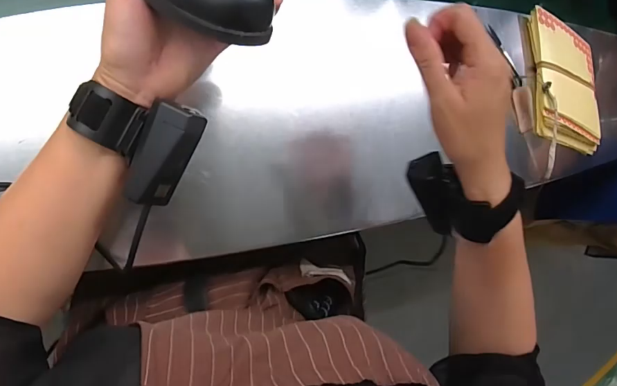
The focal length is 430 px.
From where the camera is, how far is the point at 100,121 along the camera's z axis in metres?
0.24

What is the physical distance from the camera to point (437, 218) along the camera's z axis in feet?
1.16

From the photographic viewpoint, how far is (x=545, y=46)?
20.92 inches

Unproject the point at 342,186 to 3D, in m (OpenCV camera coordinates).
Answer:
(0.040, -0.007, 0.491)

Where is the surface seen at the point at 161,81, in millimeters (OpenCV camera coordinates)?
(-96, -74, 262)

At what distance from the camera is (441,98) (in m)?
0.27

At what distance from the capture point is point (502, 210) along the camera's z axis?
11.85 inches

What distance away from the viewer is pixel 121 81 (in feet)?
0.81

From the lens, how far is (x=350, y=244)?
1.953 ft

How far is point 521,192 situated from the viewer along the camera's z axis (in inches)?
11.94

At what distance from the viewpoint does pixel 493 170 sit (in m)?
0.28

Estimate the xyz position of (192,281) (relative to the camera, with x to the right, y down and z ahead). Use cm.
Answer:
(-11.0, 8.7, 39.9)
